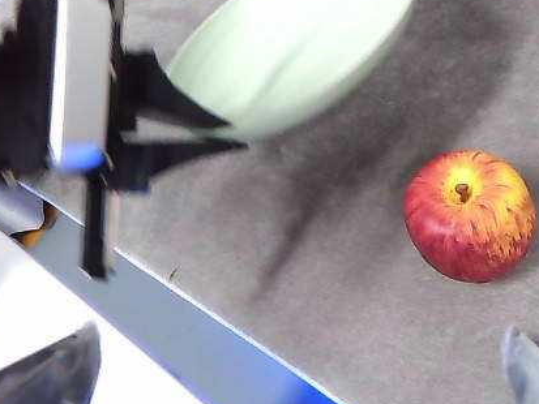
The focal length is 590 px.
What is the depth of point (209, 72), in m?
0.44
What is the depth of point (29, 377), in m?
0.10
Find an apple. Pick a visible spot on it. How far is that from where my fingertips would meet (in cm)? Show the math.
Where the fingertips would meet: at (306, 342), depth ≈ 13.4 cm
Apple: at (471, 214), depth ≈ 30.9 cm
Ahead = object depth - fingertip depth = 30.9 - 13.4 = 17.5 cm
Right of the fingertips ≈ 8.7 cm
Down from the fingertips ≈ -3.3 cm
Straight-line distance = √(ahead² + right² + down²) = √(17.5² + 8.7² + (-3.3)²) = 19.8 cm
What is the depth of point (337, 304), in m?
0.39
